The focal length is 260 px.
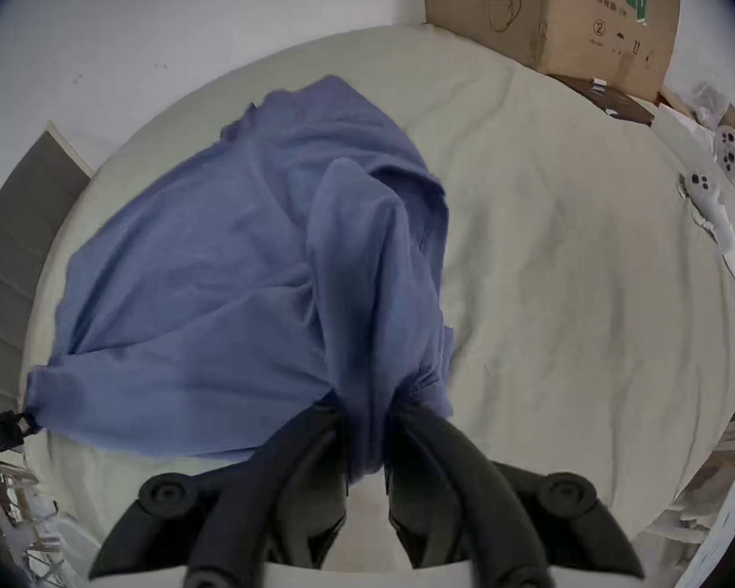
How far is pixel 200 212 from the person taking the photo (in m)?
0.23

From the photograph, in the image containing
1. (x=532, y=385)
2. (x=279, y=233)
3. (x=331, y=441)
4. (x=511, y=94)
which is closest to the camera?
(x=331, y=441)

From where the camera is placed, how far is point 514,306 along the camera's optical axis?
14.6 cm

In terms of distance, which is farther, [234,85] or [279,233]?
[234,85]

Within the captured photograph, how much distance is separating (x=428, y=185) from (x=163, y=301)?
26.2cm

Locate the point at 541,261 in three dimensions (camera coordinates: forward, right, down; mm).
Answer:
(154, 121, -22)

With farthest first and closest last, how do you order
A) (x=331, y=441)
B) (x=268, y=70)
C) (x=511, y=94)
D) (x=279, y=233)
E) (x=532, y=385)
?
(x=268, y=70) → (x=511, y=94) → (x=279, y=233) → (x=532, y=385) → (x=331, y=441)

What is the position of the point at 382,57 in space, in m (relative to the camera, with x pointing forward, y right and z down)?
(0.355, 0.030, -0.444)

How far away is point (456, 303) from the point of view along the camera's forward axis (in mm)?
154

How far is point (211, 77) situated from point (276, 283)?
3.127 feet

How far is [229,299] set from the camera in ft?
0.62

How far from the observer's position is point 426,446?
68 mm

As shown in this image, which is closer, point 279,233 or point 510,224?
point 510,224

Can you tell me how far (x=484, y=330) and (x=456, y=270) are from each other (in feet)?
0.14

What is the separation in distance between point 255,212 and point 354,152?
0.11m

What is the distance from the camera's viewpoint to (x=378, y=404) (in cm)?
9.6

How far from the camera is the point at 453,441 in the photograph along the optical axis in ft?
0.23

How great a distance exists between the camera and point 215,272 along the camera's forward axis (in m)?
0.20

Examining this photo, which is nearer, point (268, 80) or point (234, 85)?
point (268, 80)

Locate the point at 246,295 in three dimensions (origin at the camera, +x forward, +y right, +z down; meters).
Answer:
(0.186, -0.093, 0.001)

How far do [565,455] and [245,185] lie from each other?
1.124 feet

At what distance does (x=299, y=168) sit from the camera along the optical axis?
220 mm

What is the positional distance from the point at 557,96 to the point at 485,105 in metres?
0.16
